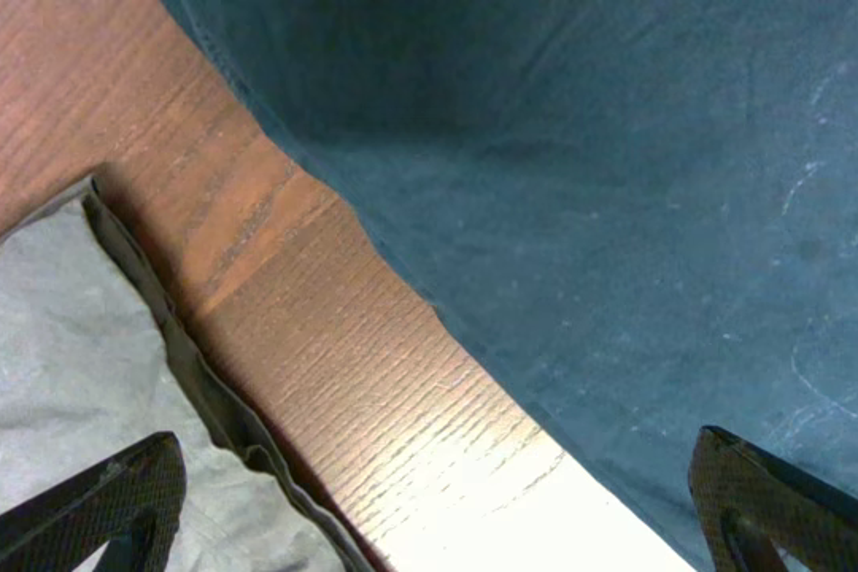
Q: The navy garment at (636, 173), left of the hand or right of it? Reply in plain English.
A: Aligning the TCP with the navy garment requires a shift to the right.
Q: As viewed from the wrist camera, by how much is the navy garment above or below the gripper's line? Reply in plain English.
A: The tool-frame vertical offset from the gripper line to the navy garment comes out to 2.2 cm up.
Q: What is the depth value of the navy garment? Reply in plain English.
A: The camera depth at the navy garment is 22.1 cm.
